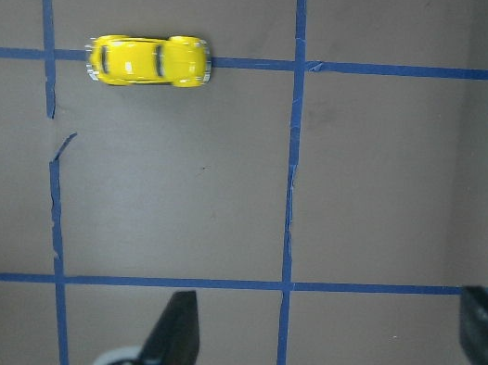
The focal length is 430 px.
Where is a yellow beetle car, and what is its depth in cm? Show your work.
Pixel: (122, 59)
Edge pixels: (87, 60), (209, 62)
Apparent size = √((209 - 87)² + (62 - 60)²) = 122 px
True size ≈ 12.1 cm
Depth = focal length · true size / apparent size = 430 · 12.1 / 122 = 42.6 cm
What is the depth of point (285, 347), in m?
0.493
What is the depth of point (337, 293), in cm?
48.2
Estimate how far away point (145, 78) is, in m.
0.405
